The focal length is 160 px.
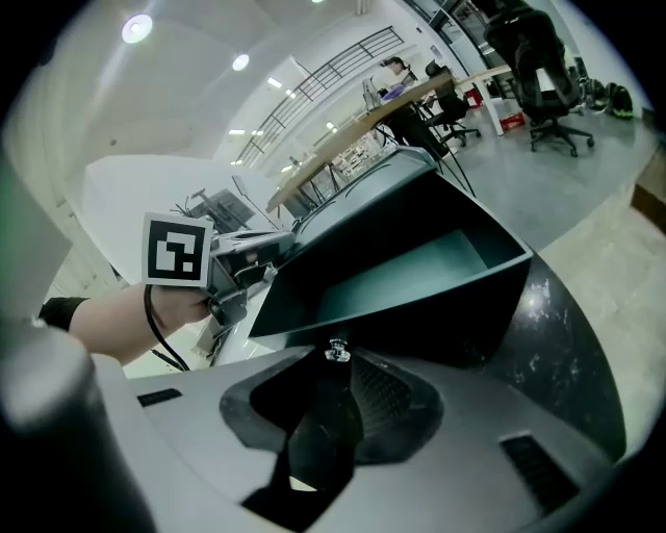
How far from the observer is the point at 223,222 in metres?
1.901

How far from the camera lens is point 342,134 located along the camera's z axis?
499 mm

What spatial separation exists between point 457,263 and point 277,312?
21.9 cm

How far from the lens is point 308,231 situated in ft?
0.755

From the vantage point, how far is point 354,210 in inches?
6.33

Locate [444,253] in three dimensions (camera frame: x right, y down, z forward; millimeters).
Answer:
(110, -15, 136)

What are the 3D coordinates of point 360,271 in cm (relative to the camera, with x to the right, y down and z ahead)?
(3.6, 0.3, 20.7)

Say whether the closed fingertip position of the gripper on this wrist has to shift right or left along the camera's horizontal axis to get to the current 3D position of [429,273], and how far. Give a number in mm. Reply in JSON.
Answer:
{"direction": "right", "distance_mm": 99}

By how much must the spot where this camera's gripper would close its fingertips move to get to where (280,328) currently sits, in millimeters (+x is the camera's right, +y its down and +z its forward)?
(-63, 26, 88)

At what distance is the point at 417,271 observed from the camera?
0.487 ft

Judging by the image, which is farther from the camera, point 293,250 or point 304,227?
point 304,227

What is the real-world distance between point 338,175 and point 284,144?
11.081ft

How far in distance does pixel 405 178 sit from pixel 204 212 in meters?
2.499

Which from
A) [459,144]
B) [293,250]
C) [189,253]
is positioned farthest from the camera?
[459,144]

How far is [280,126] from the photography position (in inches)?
161.10

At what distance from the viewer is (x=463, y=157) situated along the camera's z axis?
3.961 feet

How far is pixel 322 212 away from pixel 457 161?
79.1cm

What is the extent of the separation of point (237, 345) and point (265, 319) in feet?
1.077

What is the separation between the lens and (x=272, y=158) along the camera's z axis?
4717mm

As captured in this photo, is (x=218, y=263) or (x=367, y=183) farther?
(x=367, y=183)

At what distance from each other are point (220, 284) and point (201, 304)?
52 mm

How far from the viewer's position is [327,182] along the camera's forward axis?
2548 mm

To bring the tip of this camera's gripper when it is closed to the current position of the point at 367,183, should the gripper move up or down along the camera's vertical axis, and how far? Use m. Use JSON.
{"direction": "up", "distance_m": 0.168}

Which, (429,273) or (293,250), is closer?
(429,273)

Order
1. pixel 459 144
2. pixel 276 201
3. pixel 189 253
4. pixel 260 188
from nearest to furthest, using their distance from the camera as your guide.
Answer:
pixel 189 253, pixel 276 201, pixel 459 144, pixel 260 188

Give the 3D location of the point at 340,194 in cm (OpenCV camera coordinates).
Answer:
(1.3, -13.4, 26.6)

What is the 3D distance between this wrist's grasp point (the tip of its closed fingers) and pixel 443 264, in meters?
0.132
